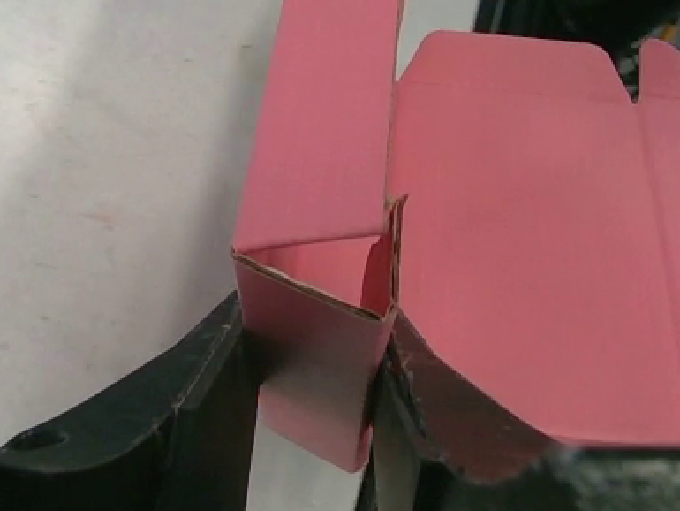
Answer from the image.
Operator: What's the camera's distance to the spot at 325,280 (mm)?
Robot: 117
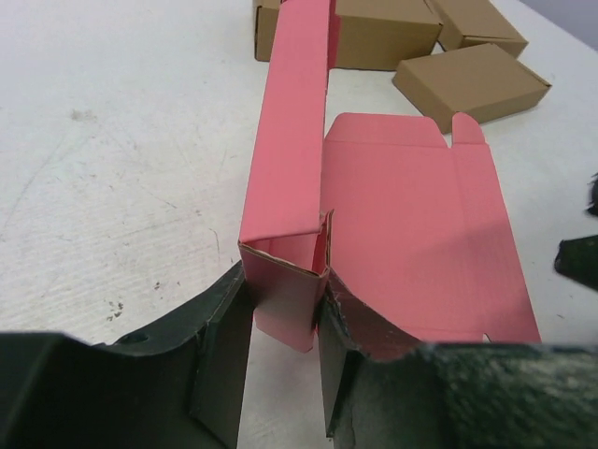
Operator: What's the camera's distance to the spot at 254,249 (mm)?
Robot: 101
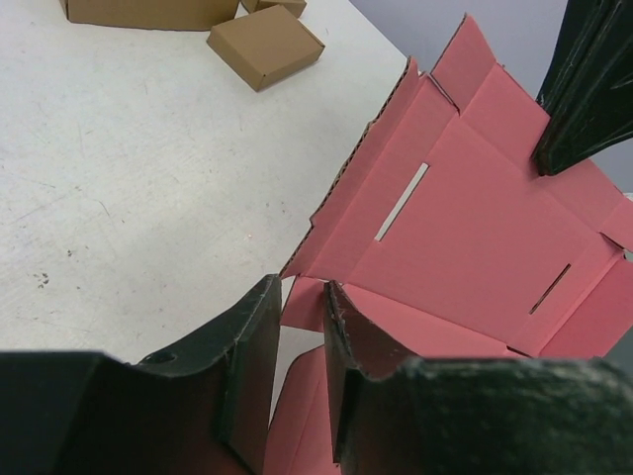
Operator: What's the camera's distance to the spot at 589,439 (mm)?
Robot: 29
